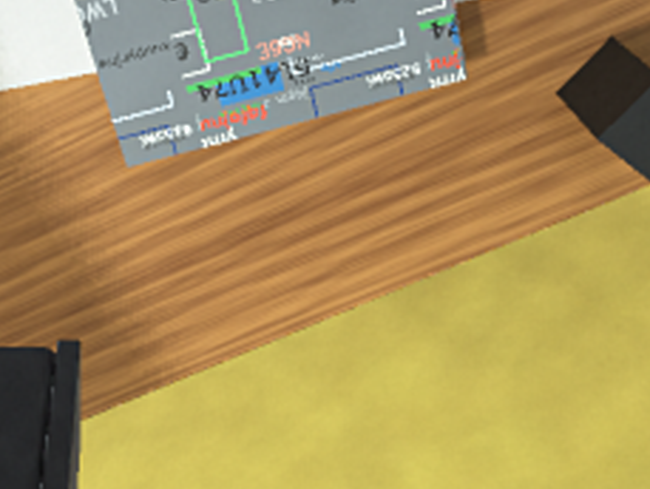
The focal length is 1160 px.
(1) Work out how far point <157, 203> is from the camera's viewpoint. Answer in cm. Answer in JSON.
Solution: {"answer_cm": 49}
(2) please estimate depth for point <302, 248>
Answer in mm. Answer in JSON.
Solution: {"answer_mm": 507}
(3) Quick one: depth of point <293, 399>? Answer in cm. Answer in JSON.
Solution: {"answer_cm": 102}
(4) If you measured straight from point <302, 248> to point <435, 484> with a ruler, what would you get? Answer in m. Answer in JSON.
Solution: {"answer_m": 0.42}
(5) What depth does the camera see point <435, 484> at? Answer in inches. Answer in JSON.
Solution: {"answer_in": 34}
